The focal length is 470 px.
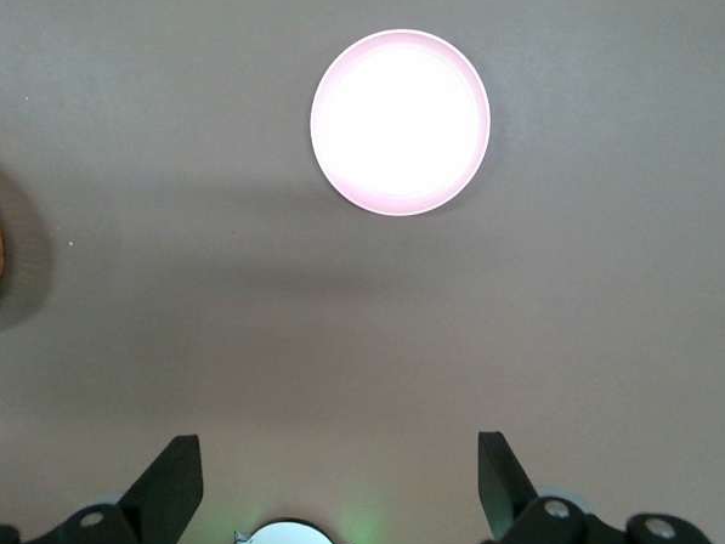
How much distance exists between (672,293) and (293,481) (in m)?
0.569

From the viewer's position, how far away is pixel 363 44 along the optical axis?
0.499 metres

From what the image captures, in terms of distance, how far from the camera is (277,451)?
675 mm

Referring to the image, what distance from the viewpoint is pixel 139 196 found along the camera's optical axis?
1.928ft

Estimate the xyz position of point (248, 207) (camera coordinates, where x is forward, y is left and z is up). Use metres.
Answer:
(0.579, 0.140, 0.080)

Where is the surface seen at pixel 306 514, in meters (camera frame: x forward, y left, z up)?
(0.702, 0.084, -0.363)

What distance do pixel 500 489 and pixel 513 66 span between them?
49.7cm

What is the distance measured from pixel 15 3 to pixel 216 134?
26.4 centimetres

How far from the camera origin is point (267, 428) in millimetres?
665

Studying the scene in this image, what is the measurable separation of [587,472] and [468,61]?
561 millimetres

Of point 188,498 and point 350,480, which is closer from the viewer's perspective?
point 188,498

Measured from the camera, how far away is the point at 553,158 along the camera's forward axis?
531mm

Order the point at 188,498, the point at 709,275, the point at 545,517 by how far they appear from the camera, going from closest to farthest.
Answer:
the point at 545,517, the point at 188,498, the point at 709,275

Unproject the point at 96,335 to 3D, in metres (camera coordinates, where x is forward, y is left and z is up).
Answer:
(0.647, 0.365, -0.088)

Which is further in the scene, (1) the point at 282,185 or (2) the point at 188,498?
(1) the point at 282,185

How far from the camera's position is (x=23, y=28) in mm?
544

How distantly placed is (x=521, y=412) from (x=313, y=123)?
0.454m

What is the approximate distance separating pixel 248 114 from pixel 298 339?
0.286 metres

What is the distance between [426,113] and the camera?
0.522 m

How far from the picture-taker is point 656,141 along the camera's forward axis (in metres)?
0.516

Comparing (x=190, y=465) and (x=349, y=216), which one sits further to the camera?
(x=349, y=216)

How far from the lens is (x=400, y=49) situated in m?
0.503

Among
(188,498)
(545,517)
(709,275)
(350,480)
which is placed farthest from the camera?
(350,480)
